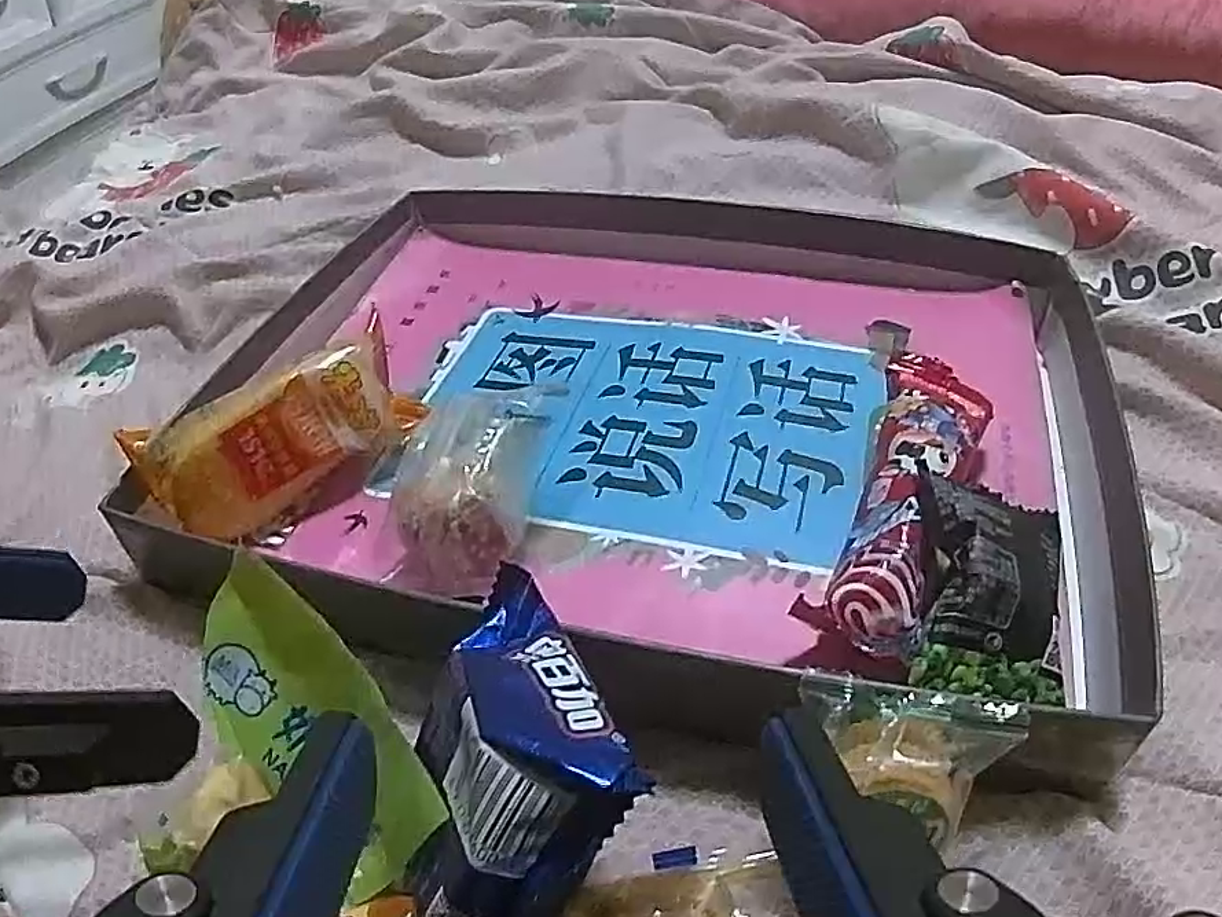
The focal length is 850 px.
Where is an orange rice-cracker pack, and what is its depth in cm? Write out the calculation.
Position in the image: (235, 462)
Opposite edges: (250, 380), (305, 496)
Size in the image = √((305 − 250)² + (496 − 380)²) = 128 px
Real size ≈ 4.1 cm
Distance = focal length × real size ÷ size in the image = 850 × 4.1 ÷ 128 = 27.2 cm
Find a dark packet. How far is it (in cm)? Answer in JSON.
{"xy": [525, 754], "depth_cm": 14.1}
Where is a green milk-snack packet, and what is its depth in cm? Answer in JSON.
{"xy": [274, 661], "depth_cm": 18.4}
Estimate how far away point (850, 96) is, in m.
0.414
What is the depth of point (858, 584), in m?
0.198
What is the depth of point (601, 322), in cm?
33.5
